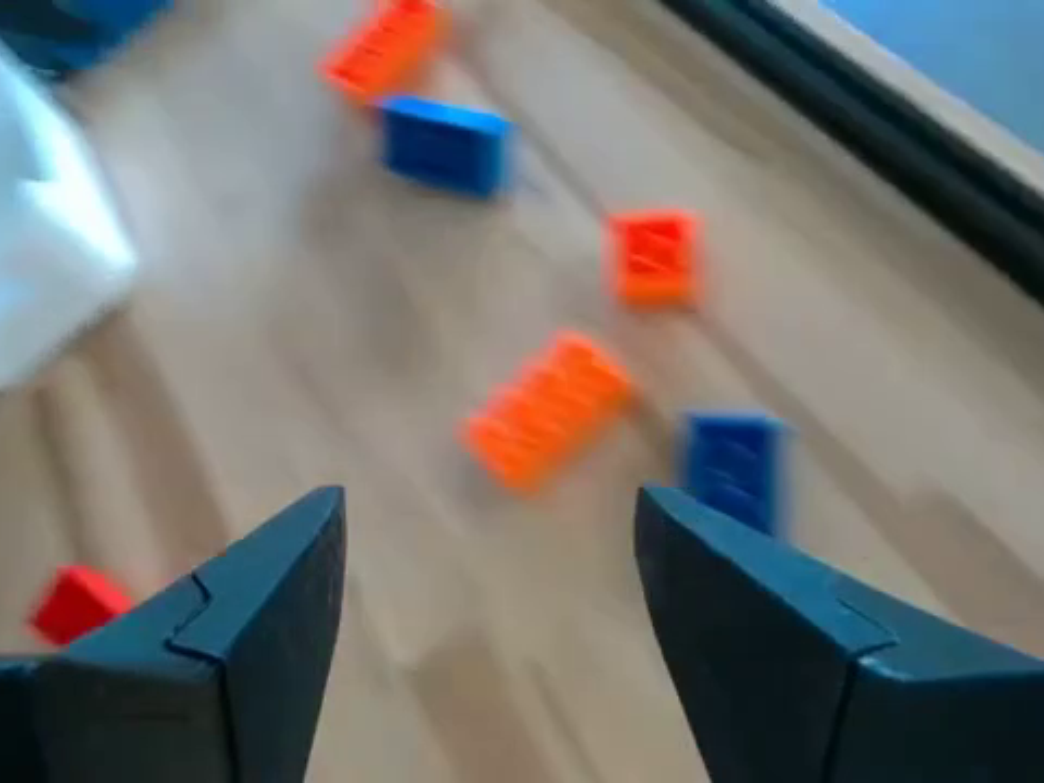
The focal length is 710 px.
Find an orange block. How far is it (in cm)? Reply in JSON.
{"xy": [544, 414], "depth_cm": 28.4}
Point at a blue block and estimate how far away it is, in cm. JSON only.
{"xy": [444, 140], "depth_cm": 33.7}
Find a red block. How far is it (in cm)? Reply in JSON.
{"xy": [81, 605], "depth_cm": 32.3}
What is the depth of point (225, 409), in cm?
36.1
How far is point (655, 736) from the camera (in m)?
0.25
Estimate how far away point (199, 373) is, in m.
0.38
